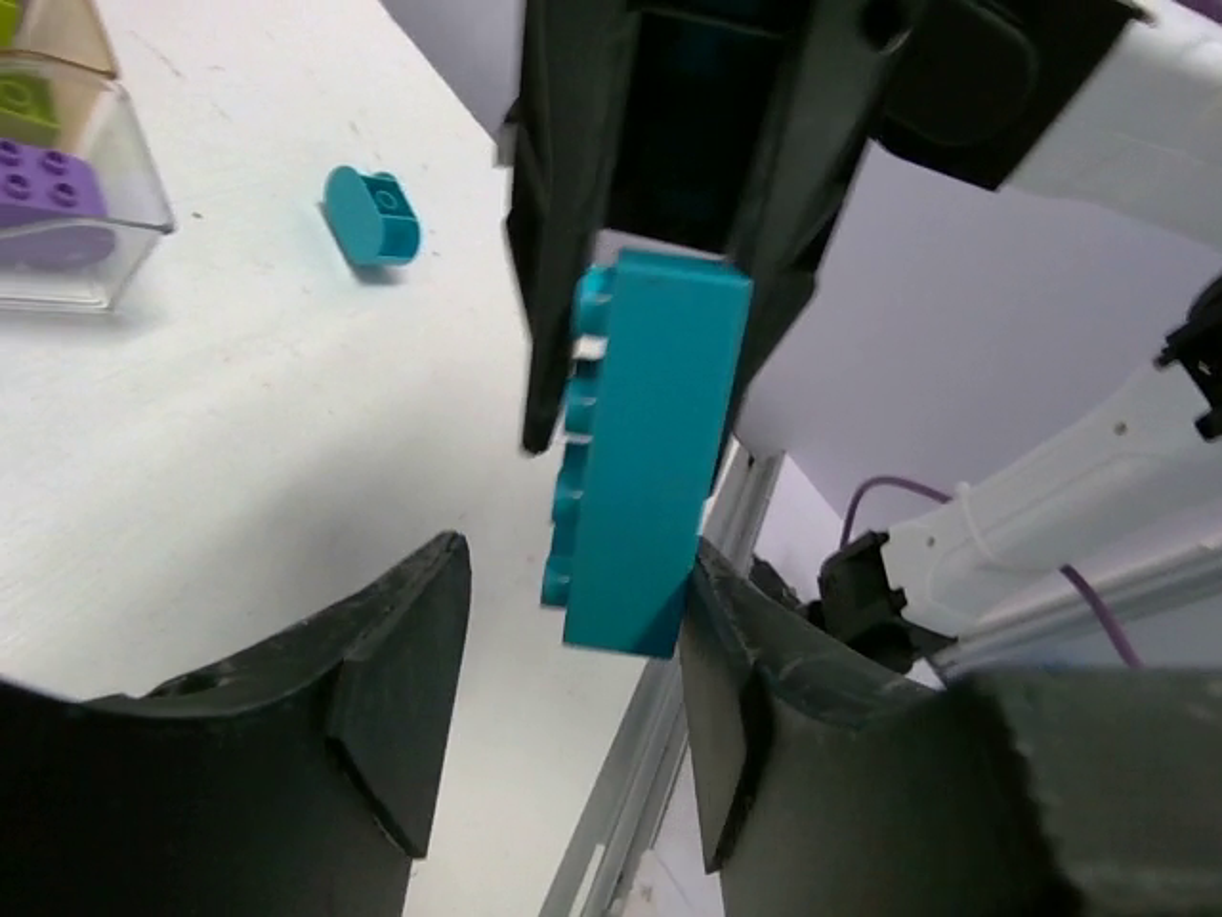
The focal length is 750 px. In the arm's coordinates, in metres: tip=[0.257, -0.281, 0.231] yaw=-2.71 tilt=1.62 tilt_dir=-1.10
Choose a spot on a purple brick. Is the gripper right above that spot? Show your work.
Purple brick: pixel (48, 190)
Going straight down, the gripper lands at: (167, 814)
Offset right in the image ≈ -0.143 m
Offset up in the image ≈ 0.198 m
Image right, in the arm's axes = (cos(yaw), sin(yaw)) = (cos(-2.71), sin(-2.71)) = (-0.908, -0.418)
Image up, in the arm's axes = (-sin(yaw), cos(yaw)) = (0.418, -0.908)
Move = offset right × image right + offset up × image up = -0.143 × (-0.908, -0.418) + 0.198 × (0.418, -0.908) = (0.213, -0.120) m
Target = tip + move = (0.257, -0.281) + (0.213, -0.120) = (0.470, -0.401) m
Length of the move = √(0.213² + (-0.120)²) = 0.244 m
Lined up (within 0.02 m)? 0.244 ≥ 0.02, so no
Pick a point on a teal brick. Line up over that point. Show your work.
Teal brick: pixel (650, 438)
Going straight down, the gripper lands at: (167, 814)
Offset right in the image ≈ -0.017 m (measured in the arm's xy plane; from this camera angle, the point appears right of the landing spot)
Offset up in the image ≈ -0.009 m (measured in the arm's xy plane; from this camera angle, the point appears above the landing spot)
Image right, in the arm's axes = (cos(yaw), sin(yaw)) = (cos(-2.71), sin(-2.71)) = (-0.908, -0.418)
Image up, in the arm's axes = (-sin(yaw), cos(yaw)) = (0.418, -0.908)
Move = offset right × image right + offset up × image up = -0.017 × (-0.908, -0.418) + (-0.009) × (0.418, -0.908) = (0.012, 0.015) m
Target = tip + move = (0.257, -0.281) + (0.012, 0.015) = (0.269, -0.266) m
Length of the move = √(0.012² + 0.015²) = 0.019 m
Lined up before moving (within 0.02 m)? 0.019 < 0.02, so yes
